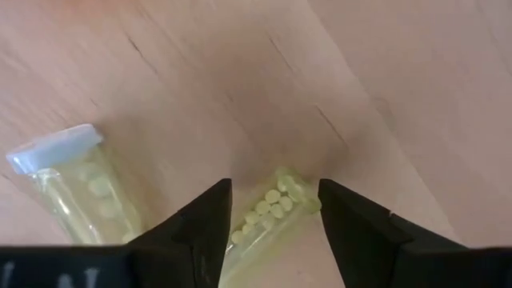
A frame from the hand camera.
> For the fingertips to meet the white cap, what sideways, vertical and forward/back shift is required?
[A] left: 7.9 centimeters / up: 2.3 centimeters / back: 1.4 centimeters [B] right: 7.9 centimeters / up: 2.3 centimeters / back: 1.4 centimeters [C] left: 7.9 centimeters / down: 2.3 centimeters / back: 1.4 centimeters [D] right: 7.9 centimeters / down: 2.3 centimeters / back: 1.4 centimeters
A
